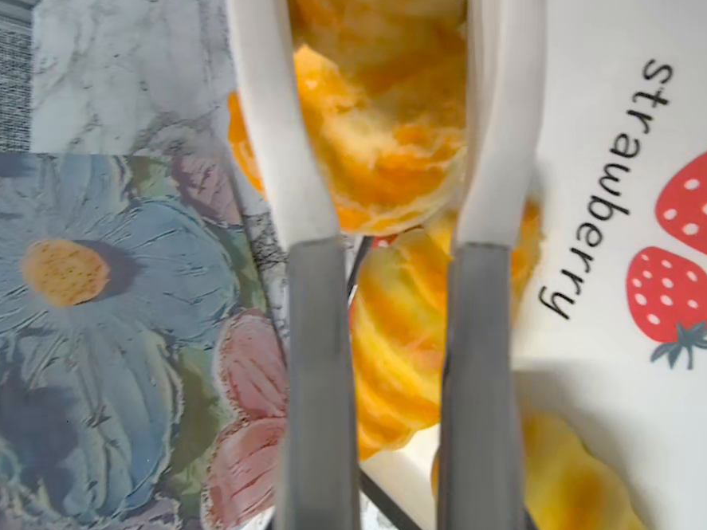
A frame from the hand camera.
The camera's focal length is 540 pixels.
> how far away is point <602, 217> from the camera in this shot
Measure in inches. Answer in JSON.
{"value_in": 8.5}
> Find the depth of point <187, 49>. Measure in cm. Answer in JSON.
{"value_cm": 43.0}
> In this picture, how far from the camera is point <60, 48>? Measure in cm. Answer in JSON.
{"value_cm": 59.3}
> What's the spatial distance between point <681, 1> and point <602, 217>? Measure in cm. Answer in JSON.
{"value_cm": 8.6}
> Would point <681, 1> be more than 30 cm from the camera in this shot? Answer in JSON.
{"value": false}
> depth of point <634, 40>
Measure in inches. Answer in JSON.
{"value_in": 8.0}
